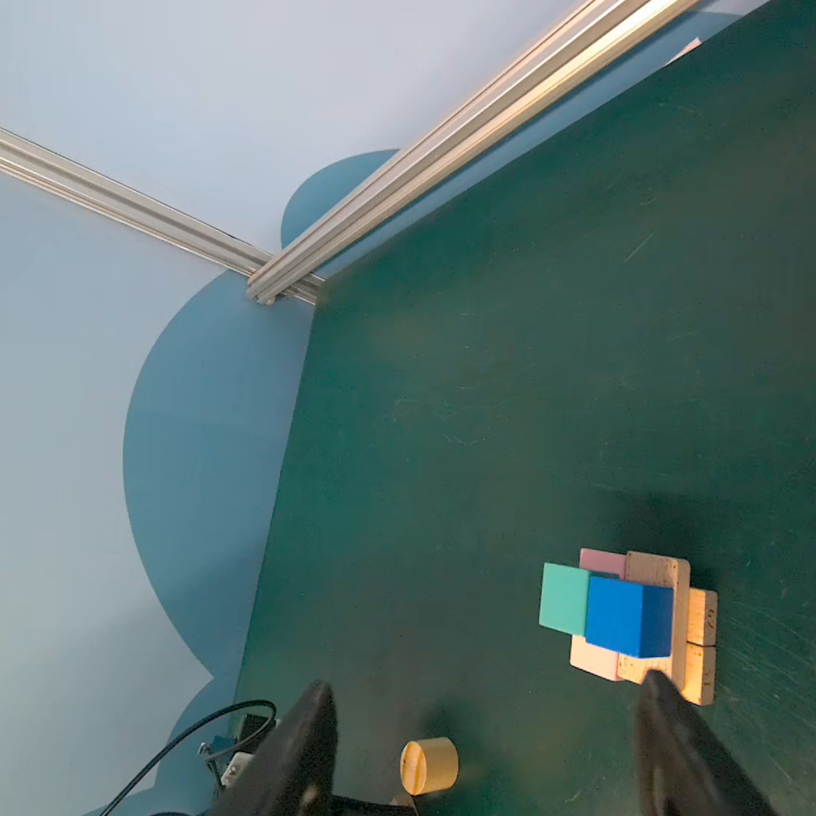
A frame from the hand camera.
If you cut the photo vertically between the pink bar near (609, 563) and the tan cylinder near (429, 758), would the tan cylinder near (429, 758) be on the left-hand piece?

yes

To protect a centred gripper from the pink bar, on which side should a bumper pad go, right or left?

right

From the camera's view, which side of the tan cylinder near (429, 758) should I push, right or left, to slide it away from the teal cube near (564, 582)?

right

